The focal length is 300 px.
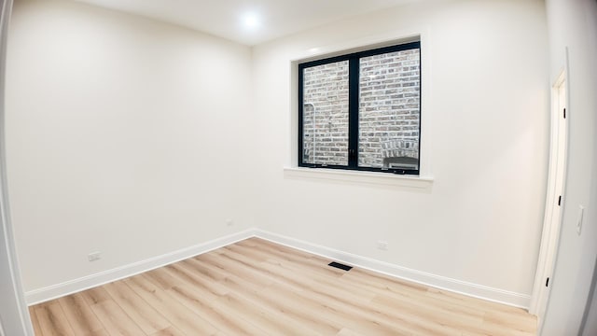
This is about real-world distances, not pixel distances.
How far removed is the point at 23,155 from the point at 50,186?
0.34 meters

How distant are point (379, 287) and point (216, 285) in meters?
1.63

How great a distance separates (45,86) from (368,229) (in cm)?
346

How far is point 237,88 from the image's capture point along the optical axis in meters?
4.32

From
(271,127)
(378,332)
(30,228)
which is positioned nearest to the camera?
(378,332)

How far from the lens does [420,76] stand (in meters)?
3.14

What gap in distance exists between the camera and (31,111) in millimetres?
2676

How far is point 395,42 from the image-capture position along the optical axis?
3.25 meters

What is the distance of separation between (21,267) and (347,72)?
12.6 feet

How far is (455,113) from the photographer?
2826 millimetres

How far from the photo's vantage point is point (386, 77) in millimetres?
3418

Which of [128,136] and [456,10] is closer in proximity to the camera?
[456,10]

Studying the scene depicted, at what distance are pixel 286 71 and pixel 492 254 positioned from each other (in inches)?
123

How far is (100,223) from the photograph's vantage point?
3113 mm

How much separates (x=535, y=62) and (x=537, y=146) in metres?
0.68

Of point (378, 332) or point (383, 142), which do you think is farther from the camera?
point (383, 142)

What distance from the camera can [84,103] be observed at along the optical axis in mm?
2963

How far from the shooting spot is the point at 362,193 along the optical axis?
3.46 metres

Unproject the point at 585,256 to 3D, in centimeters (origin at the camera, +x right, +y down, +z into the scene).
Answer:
(79, 24, 84)

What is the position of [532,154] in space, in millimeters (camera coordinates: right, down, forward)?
(1941, -112, 2525)

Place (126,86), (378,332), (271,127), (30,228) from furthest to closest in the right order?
(271,127)
(126,86)
(30,228)
(378,332)

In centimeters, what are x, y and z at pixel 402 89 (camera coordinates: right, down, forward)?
(113, -86, 331)

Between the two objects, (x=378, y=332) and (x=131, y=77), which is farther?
(x=131, y=77)
